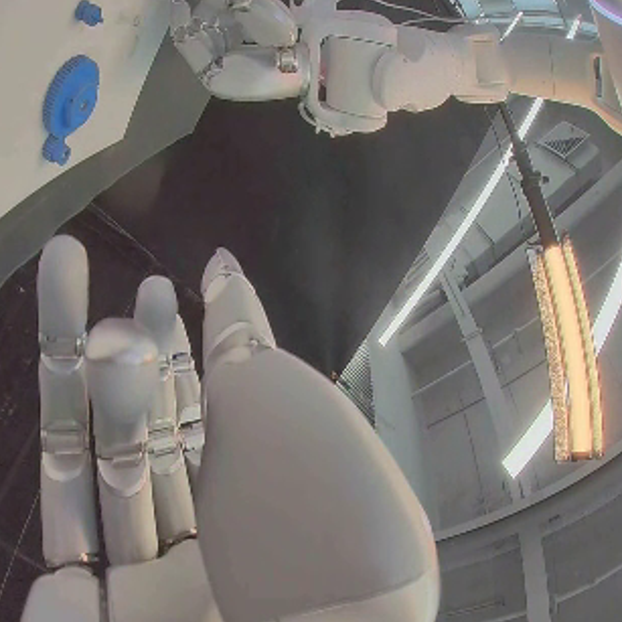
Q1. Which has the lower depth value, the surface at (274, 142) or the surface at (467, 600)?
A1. The surface at (274, 142).

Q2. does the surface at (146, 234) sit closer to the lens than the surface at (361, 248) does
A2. Yes.

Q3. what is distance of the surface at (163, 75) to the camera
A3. 31.0 centimetres.

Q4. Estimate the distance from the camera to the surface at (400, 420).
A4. 208.1 centimetres.

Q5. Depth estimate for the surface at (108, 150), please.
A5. 28.3 centimetres.

